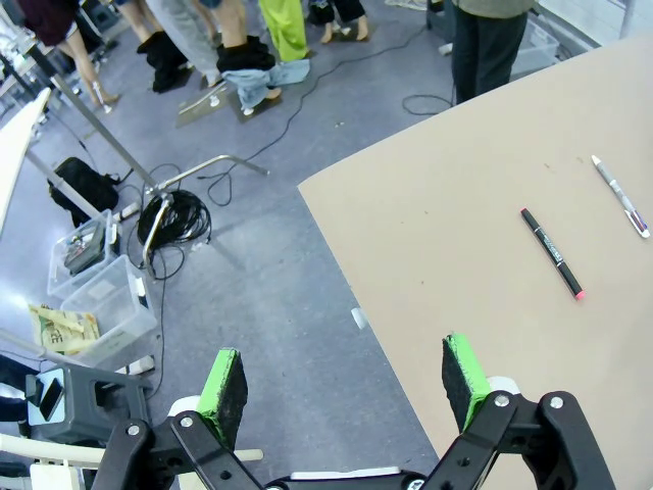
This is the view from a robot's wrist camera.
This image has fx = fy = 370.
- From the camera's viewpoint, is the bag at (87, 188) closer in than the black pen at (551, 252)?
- no
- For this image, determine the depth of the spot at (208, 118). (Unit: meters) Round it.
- 2.18 m
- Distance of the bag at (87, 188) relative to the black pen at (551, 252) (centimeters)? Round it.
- 223 cm
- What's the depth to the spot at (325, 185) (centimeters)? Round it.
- 52 cm
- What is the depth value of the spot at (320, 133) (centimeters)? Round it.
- 185 cm
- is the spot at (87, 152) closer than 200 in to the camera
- yes
